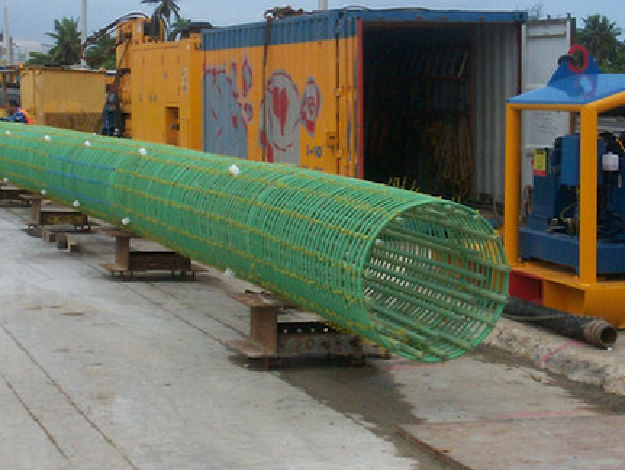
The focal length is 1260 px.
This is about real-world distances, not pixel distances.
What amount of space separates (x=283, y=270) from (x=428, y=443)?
2.10 metres

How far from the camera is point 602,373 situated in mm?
9359

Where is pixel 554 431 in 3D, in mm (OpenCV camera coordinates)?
(1507, 1223, 7928)

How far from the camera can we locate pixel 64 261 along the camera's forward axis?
1546 cm

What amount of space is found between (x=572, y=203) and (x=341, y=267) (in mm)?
3377

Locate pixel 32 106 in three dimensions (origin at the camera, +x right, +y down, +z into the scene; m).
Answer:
(-7.21, -3.31, 32.40)

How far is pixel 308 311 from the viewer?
926 centimetres

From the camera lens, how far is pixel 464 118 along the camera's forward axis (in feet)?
53.4

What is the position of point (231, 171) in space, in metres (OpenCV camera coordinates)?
(-0.69, -0.54, 10.76)

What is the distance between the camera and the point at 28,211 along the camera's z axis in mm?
21576

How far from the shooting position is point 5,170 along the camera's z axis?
1982cm

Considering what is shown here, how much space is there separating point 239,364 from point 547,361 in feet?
7.98

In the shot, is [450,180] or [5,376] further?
[450,180]

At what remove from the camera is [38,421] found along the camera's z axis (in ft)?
26.4

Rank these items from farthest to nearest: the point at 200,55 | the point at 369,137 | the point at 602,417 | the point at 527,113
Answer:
the point at 200,55 → the point at 369,137 → the point at 527,113 → the point at 602,417

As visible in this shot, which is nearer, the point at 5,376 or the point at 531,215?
the point at 5,376

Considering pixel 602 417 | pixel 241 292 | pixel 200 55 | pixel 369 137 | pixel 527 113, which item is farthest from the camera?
pixel 200 55

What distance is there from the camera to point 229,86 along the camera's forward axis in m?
19.6

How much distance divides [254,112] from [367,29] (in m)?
2.67

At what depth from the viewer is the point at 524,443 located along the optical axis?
7.60 meters

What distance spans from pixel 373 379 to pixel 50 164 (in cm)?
870

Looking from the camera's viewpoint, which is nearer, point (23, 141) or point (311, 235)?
point (311, 235)

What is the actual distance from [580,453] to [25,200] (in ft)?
54.3
